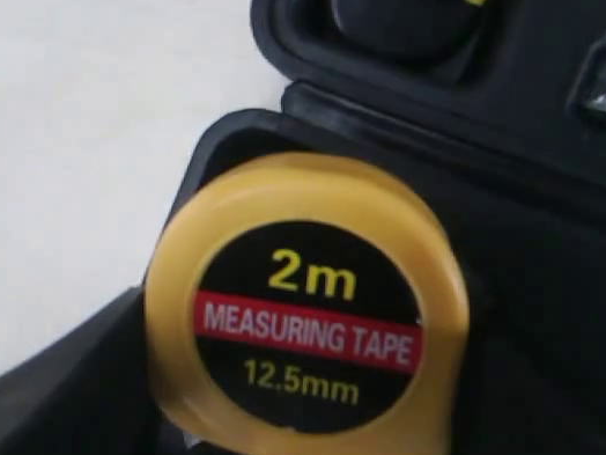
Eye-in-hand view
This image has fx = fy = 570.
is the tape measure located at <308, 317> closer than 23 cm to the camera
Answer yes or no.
Yes.
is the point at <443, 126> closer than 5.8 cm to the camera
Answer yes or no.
No.
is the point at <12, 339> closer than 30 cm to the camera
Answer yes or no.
Yes.
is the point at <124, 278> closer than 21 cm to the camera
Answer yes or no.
Yes.
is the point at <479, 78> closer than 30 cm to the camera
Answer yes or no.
Yes.
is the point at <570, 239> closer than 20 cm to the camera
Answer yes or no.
Yes.
